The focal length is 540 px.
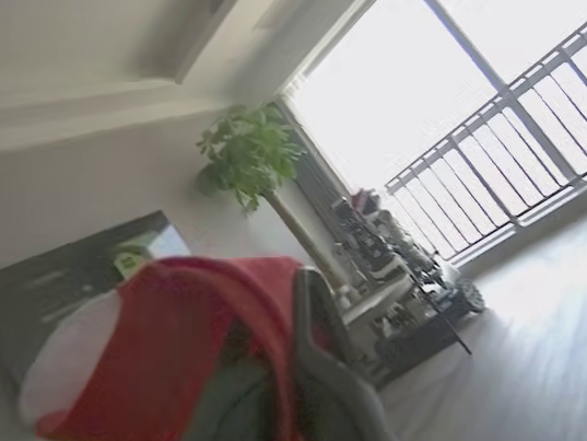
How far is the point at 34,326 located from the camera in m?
2.351

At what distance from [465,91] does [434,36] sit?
38.5 cm

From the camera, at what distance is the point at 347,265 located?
2990 millimetres

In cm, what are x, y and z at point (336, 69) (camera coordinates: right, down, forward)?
(29.6, -103.9, 369.1)

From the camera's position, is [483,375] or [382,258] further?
[382,258]

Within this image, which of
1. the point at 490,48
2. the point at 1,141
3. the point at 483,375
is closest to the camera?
the point at 483,375

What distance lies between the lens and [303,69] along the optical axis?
369.1 cm

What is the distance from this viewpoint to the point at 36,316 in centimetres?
238.2

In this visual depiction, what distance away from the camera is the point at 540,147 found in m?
3.160

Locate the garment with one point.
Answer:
(161, 360)

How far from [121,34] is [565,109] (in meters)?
2.484

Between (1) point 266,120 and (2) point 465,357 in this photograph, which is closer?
(2) point 465,357

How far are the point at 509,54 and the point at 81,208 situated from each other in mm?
2551

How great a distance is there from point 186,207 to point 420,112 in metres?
1.600

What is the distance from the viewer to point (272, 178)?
3.313 m

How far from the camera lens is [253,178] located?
3.332m

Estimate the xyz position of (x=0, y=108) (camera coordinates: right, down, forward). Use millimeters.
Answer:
(-1456, -555, 2624)

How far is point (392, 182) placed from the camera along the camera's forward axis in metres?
3.699
